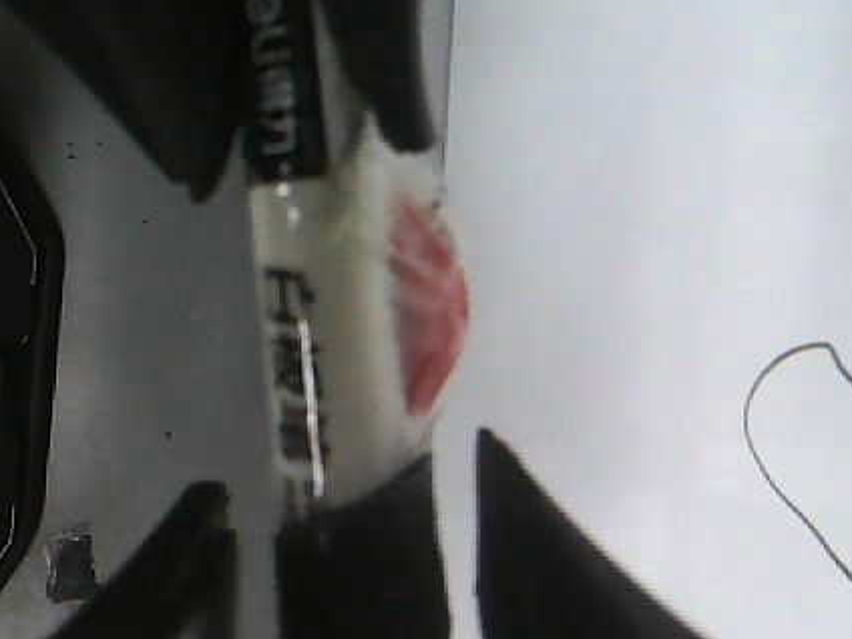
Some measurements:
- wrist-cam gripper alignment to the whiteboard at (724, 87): Right 12.2 cm, then up 1.4 cm.
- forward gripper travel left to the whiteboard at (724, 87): 23.8 cm.
